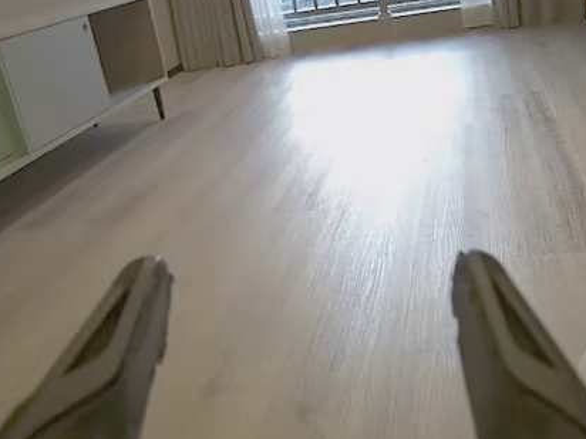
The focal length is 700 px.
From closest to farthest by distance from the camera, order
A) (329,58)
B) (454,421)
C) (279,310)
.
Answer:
(454,421), (279,310), (329,58)

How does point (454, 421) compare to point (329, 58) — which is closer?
point (454, 421)

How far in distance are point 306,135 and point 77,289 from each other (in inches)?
37.75

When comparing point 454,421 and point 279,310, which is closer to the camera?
point 454,421

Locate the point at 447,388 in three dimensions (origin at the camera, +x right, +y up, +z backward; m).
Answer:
(0.211, -0.231, -0.983)

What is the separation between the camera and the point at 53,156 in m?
2.469

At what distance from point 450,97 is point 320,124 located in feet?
1.462

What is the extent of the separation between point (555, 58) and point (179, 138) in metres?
1.398

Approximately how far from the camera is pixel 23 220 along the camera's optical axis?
192.3 centimetres

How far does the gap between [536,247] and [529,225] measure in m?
0.103

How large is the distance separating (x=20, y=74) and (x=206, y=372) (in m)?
1.122

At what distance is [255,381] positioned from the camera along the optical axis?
3.519ft

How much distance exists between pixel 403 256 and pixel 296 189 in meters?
0.494

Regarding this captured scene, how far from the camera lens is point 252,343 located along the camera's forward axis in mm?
1171

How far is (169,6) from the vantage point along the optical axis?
11.771 feet

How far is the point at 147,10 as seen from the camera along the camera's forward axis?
2.584 m

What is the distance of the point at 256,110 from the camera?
103.37 inches

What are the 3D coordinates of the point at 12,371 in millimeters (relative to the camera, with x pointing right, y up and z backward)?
(-477, -259, -1229)

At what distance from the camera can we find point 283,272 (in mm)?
1385

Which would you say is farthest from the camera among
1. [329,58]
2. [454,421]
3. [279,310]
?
[329,58]

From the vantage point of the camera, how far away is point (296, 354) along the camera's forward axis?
1.118 meters

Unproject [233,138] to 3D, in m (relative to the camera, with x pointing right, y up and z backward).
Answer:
(-0.194, 0.264, -2.307)
